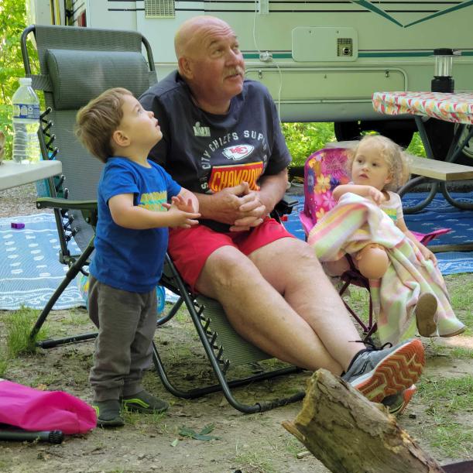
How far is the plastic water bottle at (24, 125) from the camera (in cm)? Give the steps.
Edge pixels: (25, 77), (26, 162)
Physical size ≈ 29.9 cm
Apparent size = √((26 - 25)² + (162 - 77)²) = 85 px
Focal length ≈ 880 px
Depth = focal length × physical size / apparent size = 880 × 29.9 / 85 = 309.6 cm
